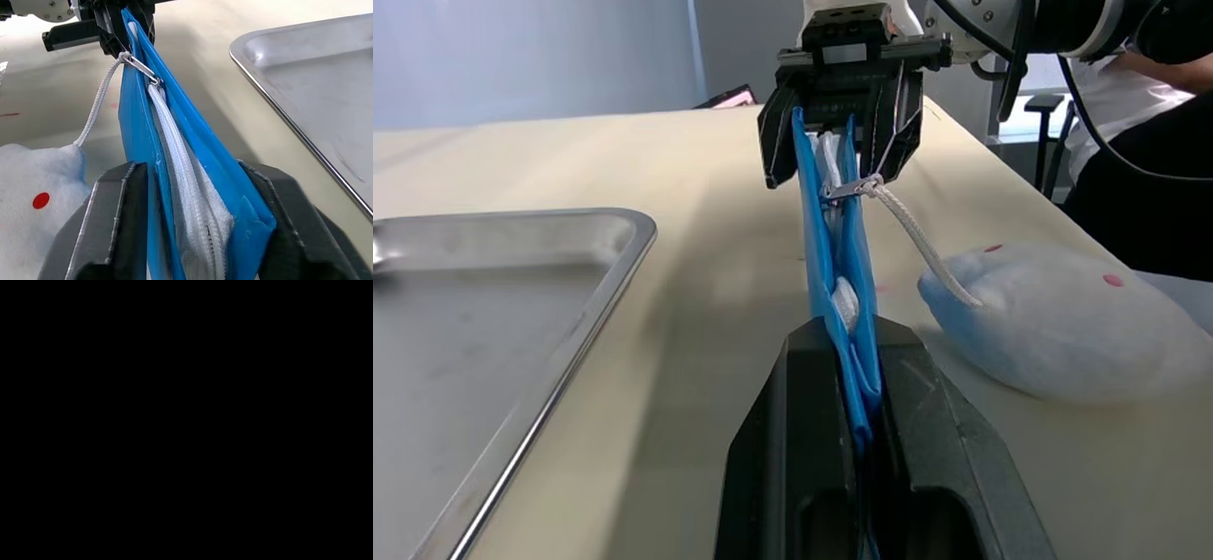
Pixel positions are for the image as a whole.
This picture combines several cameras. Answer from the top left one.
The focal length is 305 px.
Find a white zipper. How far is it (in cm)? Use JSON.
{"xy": [178, 179], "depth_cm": 8.7}
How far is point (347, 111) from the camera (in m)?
0.224
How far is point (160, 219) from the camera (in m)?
0.088
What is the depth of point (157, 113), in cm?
11.2
